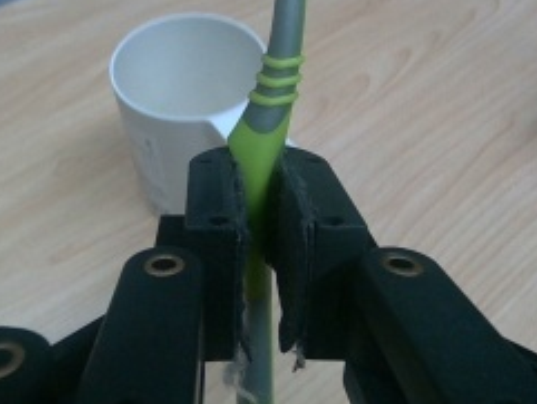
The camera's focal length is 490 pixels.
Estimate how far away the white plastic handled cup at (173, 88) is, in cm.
24.8
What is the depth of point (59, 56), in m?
0.376
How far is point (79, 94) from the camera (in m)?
0.352
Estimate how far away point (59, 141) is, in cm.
32.6
